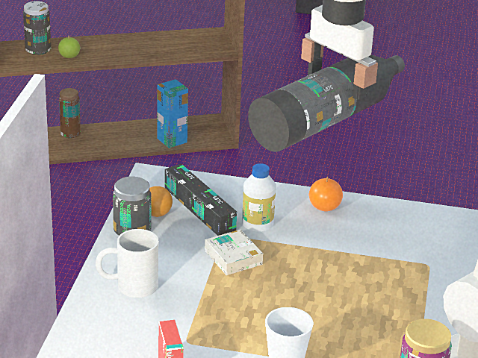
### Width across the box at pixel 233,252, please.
0.08 metres

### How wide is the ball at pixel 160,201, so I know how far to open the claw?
0.04 metres

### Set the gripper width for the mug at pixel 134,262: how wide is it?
0.10 metres

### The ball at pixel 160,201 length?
0.05 metres

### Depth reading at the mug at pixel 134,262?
2.11 metres

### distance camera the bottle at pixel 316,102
1.97 metres

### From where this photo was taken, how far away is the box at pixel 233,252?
2.22 metres

